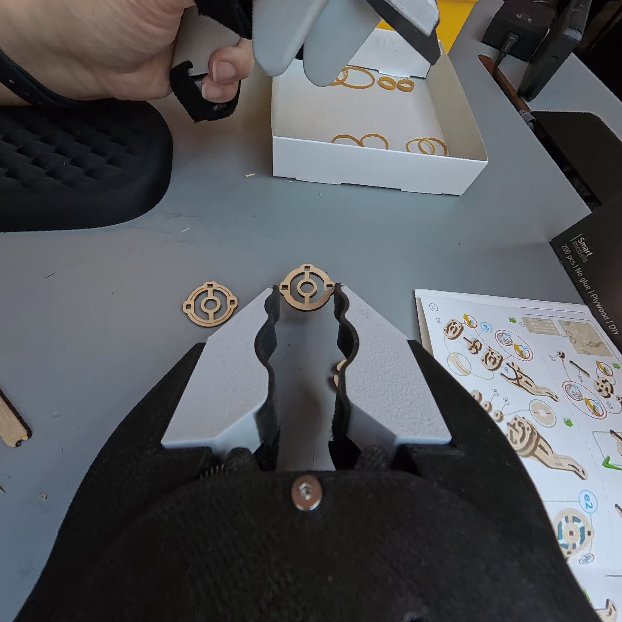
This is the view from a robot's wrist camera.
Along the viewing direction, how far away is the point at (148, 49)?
13.3 cm.
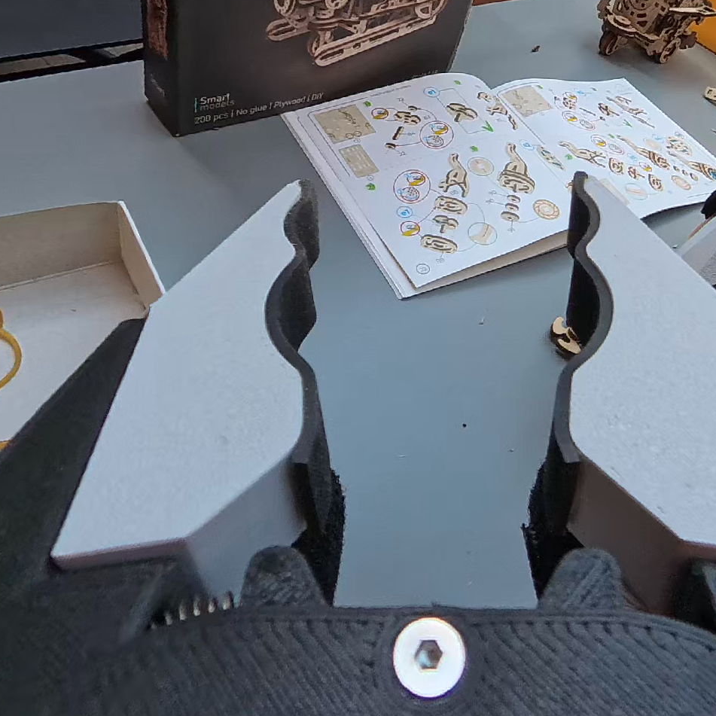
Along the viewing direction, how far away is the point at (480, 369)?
26.1 cm.
